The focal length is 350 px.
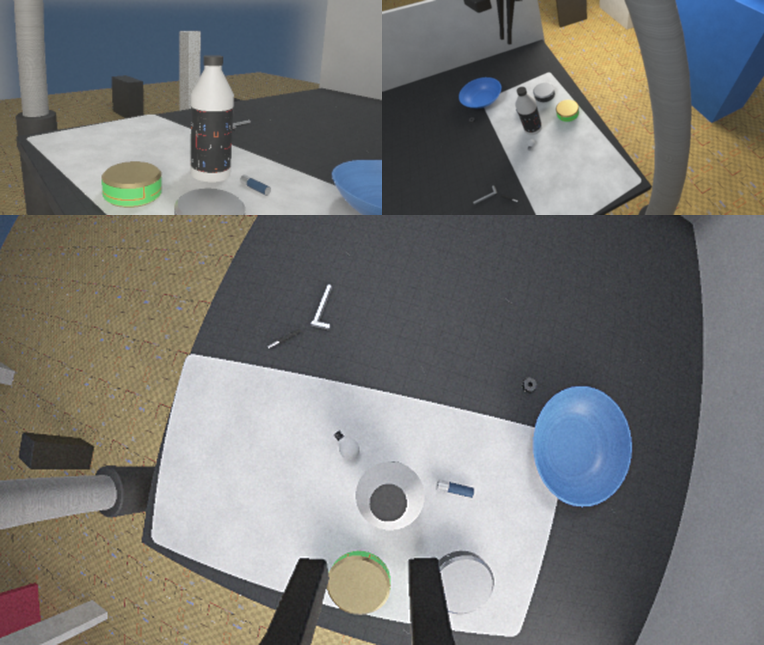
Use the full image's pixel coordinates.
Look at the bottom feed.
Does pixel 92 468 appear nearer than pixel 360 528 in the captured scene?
No

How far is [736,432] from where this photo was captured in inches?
13.54

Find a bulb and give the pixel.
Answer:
[346,445]

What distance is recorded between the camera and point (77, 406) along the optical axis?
4.430 feet

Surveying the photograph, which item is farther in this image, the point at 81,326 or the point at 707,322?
the point at 81,326

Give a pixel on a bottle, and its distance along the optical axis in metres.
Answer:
(390, 496), 0.268 metres

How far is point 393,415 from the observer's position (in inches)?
18.39

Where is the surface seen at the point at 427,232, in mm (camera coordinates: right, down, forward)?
(71, -318, 492)

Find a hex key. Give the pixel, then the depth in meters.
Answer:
(320, 311), 0.479 meters

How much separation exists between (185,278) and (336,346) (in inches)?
55.01

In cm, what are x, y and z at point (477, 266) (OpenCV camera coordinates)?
(14.6, -25.7, 48.3)

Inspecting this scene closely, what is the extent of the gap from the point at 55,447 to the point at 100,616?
88.1 cm

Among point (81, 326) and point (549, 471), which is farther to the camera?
point (81, 326)

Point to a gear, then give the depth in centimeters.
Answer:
(526,384), 45.6 centimeters

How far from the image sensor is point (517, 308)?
0.475 m

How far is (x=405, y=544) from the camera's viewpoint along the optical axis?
451mm

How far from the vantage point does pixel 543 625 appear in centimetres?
42.9

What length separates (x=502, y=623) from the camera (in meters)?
0.433

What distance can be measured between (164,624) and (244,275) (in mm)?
1595

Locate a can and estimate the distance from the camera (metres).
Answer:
[358,583], 0.415 metres

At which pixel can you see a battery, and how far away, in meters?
(455,488), 0.440 meters

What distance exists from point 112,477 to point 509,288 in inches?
28.23

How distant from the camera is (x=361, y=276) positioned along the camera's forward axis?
0.489 metres
